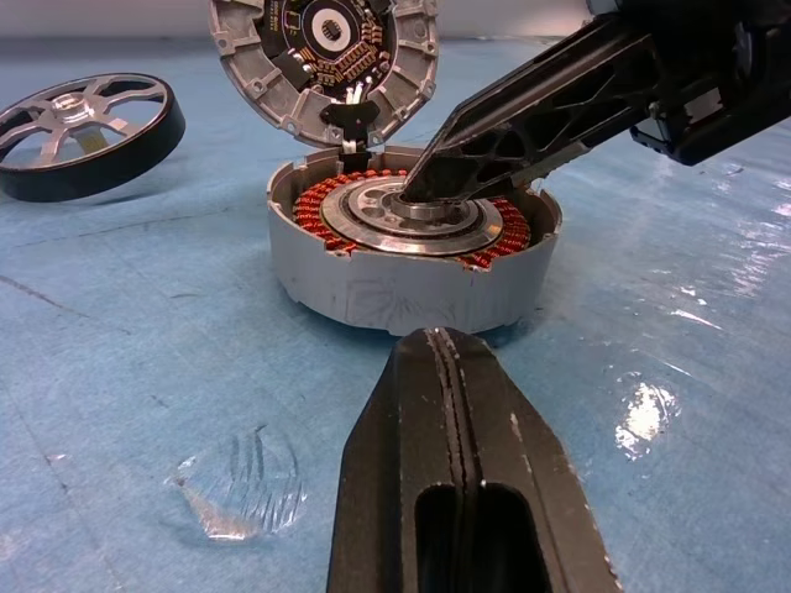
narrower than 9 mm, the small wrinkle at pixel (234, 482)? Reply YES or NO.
NO
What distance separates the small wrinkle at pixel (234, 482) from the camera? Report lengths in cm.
10.4 cm
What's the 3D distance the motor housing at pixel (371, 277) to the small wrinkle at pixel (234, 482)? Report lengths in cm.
6.0 cm
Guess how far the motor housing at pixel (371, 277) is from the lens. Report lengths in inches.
5.1 in
